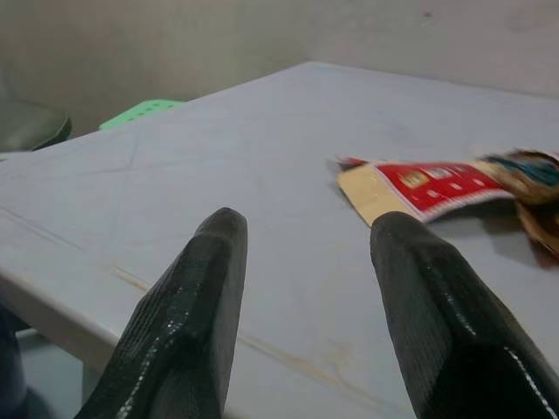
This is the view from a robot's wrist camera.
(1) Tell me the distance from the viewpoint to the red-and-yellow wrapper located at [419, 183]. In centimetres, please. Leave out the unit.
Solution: 28
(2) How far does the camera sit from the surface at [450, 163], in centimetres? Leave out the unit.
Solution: 31
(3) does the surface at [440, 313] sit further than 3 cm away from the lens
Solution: yep
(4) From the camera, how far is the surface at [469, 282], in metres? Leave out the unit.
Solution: 0.07
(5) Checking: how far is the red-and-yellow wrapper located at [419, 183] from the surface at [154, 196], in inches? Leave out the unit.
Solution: 8
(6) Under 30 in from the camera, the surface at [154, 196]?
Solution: yep
